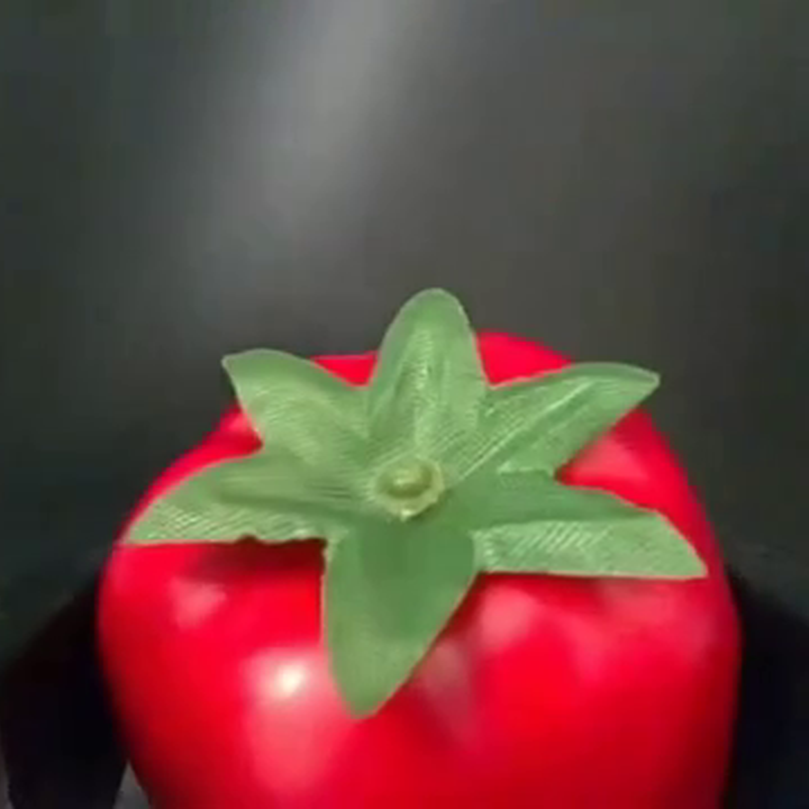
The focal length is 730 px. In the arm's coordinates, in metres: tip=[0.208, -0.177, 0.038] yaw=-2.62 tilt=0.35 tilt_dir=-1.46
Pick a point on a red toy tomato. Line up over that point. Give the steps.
Red toy tomato: pixel (421, 607)
Going straight down, the gripper lands at: (399, 537)
Error right in the picture ≈ -0.010 m (measured parallel to the ground, though from here the point appears right of the landing spot)
Error up in the picture ≈ 0.003 m
Picture right, in the arm's axes = (cos(yaw), sin(yaw)) = (cos(-2.62), sin(-2.62)) = (-0.867, -0.498)
Picture up, in the arm's axes = (-sin(yaw), cos(yaw)) = (0.498, -0.867)
Move = error right · picture right + error up · picture up = -0.010 · (-0.867, -0.498) + 0.003 · (0.498, -0.867) = (0.010, 0.002) m
Goal = tip + move = (0.208, -0.177) + (0.010, 0.002) = (0.218, -0.175) m
Length of the move = √(0.010² + 0.002²) = 0.010 m
Already lined up (within 0.02 m)? 0.010 < 0.02, so yes
